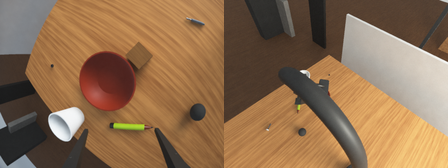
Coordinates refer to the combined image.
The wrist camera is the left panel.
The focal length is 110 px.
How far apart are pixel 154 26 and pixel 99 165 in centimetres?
161.1

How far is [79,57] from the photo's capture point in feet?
0.91

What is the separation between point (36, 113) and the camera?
1.44 metres

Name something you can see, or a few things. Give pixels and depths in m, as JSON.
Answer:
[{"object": "bowl", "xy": [107, 81], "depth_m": 0.257}, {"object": "nut", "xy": [52, 66], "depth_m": 0.307}, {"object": "marker", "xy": [129, 127], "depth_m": 0.249}, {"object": "cup", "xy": [61, 127], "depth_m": 0.280}, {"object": "plug", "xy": [196, 21], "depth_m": 0.163}, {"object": "cube", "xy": [139, 55], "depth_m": 0.193}]

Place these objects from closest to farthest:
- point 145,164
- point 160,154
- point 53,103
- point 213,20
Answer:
1. point 213,20
2. point 160,154
3. point 145,164
4. point 53,103

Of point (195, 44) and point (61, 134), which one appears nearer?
point (195, 44)

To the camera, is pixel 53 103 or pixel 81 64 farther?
pixel 53 103

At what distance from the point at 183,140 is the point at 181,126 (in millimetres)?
49

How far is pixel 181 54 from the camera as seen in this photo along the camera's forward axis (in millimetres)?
197

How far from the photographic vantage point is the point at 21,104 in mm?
1625

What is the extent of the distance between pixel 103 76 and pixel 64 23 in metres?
0.21

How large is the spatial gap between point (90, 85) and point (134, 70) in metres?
0.11

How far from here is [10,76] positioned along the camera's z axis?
1.64 meters

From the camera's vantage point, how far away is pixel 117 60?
0.23 metres

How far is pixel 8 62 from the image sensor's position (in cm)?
164.1

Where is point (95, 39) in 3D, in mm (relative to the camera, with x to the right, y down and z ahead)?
(-41, -110, 253)

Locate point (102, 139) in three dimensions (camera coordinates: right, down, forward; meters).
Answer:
(-0.028, 0.167, 0.299)

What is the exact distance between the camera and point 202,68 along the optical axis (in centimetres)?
18.5
